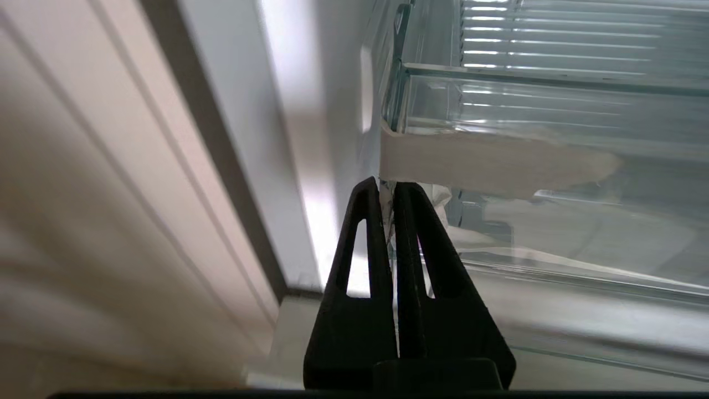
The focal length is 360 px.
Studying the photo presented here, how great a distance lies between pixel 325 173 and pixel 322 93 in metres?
0.044

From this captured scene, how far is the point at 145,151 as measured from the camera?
0.701 feet

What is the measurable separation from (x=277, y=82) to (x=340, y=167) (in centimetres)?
5.6

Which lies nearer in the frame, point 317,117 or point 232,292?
point 317,117

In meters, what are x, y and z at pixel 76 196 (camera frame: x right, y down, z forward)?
(-0.222, -0.004, 0.281)

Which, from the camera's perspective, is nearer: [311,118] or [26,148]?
[311,118]

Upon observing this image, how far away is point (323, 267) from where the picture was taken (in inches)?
9.46

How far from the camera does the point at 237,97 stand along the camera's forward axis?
0.140m

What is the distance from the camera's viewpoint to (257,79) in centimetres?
13.2

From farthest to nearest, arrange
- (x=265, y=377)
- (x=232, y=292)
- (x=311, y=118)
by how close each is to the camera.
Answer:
1. (x=232, y=292)
2. (x=265, y=377)
3. (x=311, y=118)

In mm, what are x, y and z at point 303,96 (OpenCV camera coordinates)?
(-20, -41, 139)

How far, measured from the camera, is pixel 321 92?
141 mm

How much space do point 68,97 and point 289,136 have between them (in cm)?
13.4

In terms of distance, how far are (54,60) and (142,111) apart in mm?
42

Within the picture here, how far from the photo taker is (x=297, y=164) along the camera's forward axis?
0.168 metres

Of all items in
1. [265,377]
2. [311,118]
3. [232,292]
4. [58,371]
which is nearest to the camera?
[311,118]

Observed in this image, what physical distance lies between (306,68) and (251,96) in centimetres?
2.5

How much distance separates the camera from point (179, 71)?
16.4cm

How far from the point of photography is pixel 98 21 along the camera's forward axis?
14.6 centimetres

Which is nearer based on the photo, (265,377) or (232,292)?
(265,377)

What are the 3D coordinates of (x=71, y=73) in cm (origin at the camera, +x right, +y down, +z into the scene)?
(-14.1, -6.3, 17.5)

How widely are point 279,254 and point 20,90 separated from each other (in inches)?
6.69

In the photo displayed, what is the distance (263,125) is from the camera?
0.150 metres
